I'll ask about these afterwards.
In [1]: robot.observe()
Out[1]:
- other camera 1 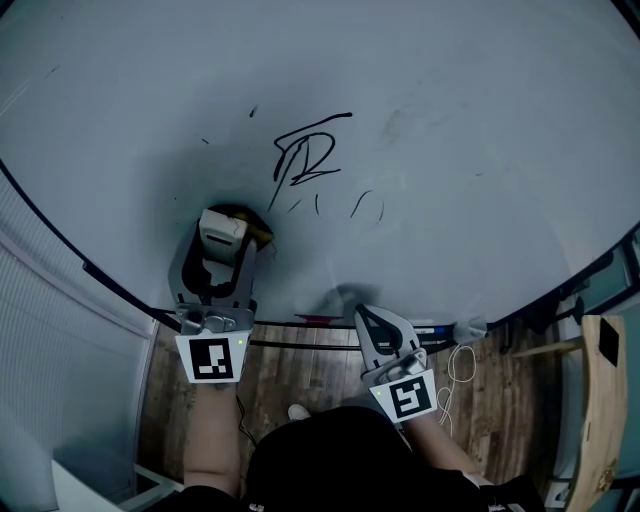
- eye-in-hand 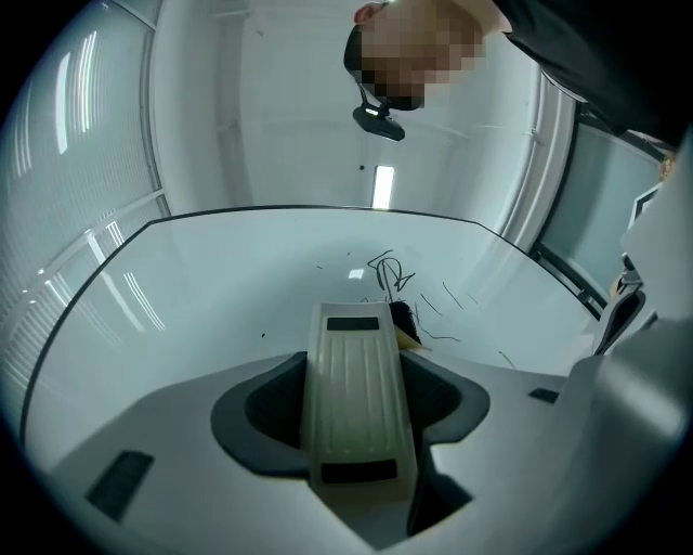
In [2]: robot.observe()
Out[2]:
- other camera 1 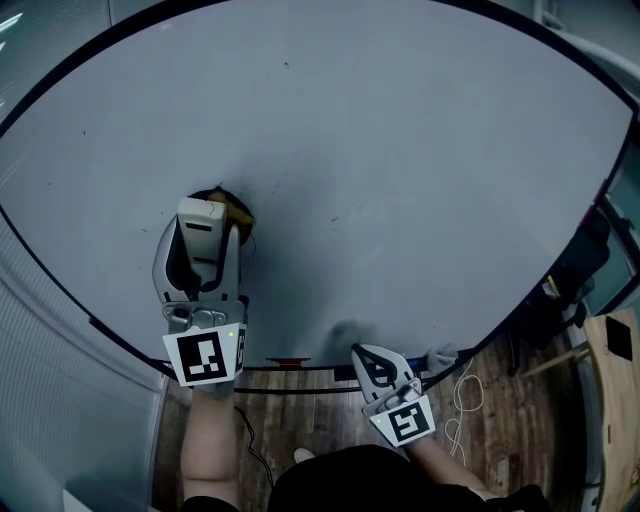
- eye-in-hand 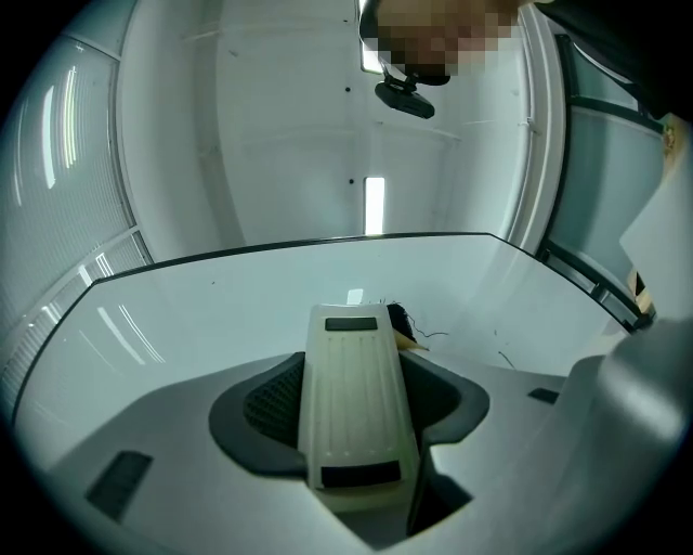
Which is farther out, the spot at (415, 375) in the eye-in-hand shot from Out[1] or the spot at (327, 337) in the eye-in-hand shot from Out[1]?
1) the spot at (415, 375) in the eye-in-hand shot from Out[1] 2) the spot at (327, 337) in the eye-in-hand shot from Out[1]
2

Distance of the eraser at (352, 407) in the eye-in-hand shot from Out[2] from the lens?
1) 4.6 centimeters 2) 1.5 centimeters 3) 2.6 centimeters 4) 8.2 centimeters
4

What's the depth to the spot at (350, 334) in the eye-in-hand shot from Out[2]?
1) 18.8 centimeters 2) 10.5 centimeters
2

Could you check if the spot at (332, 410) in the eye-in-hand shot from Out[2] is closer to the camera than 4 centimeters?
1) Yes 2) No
2

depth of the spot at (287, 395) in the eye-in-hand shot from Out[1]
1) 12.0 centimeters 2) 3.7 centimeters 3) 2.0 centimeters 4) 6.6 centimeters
4

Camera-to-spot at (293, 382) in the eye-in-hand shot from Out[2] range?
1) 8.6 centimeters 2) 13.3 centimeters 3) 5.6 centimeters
1

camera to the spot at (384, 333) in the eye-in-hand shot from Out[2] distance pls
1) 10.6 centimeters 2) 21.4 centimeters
1

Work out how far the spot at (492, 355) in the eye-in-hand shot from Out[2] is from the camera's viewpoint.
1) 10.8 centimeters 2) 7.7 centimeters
1

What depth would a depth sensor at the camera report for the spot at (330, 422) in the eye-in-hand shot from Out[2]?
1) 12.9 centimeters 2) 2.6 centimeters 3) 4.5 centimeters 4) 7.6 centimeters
4

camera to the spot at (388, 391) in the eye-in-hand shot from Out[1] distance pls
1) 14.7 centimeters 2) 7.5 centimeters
2

